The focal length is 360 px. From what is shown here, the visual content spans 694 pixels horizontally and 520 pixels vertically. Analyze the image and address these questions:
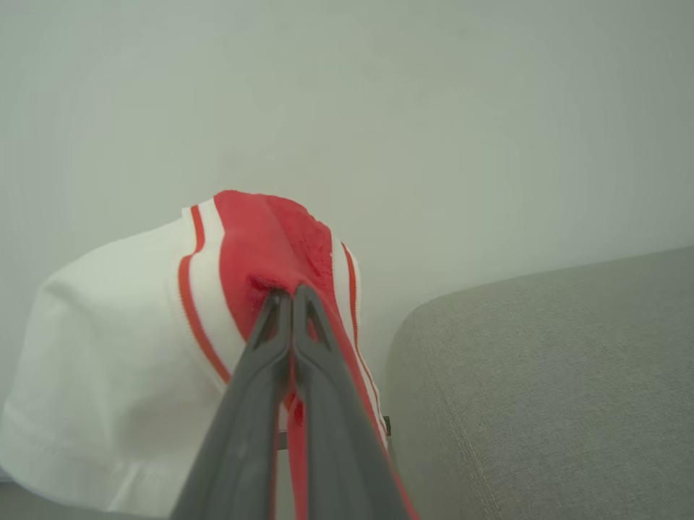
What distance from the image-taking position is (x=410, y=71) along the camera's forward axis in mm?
434

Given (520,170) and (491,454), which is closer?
(491,454)

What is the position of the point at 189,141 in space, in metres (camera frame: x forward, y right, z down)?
(0.450, -0.202, -0.153)

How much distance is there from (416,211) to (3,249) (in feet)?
2.052

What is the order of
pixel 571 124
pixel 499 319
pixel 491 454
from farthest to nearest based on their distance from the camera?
pixel 571 124
pixel 499 319
pixel 491 454

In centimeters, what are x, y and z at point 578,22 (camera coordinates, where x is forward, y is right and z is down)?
(42.0, 25.2, -25.9)

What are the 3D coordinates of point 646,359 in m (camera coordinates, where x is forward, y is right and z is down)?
(0.294, 0.238, 0.079)

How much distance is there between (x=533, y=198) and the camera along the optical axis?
1.641ft

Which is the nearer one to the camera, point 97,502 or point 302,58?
point 97,502

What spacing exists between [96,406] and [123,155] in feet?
1.438

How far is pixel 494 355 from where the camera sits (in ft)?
1.131

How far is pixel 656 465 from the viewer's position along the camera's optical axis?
22.1 centimetres

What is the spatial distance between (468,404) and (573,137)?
361 millimetres

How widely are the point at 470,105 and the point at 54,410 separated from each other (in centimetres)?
48.6

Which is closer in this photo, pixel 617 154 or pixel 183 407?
pixel 183 407

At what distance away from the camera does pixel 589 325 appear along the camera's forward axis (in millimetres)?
347

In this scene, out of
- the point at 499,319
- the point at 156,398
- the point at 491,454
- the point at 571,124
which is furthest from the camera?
the point at 571,124

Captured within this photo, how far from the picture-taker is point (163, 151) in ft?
1.483

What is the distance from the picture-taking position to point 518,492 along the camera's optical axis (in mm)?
237

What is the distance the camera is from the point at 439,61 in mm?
431

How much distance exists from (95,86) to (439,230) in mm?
483

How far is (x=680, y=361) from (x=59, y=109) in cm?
69.7

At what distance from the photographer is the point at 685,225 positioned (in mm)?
519
